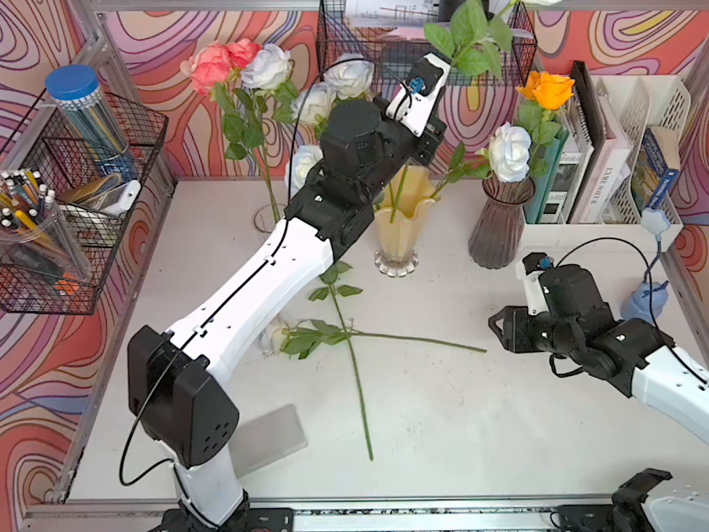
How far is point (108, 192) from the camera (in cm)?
77.0
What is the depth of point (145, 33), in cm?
97.0
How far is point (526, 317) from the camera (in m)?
0.737
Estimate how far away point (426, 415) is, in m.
0.866
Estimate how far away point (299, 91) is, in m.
0.794
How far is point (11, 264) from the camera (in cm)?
65.5
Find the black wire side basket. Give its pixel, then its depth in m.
(41, 233), 0.627 m
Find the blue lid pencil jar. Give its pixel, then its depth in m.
(75, 91), 0.706 m
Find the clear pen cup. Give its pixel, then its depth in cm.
(22, 222), 58.8 cm
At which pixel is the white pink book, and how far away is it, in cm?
(616, 157), 92.4 cm
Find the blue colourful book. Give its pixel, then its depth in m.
(655, 174), 1.017 m
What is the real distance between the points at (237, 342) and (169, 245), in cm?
79.8
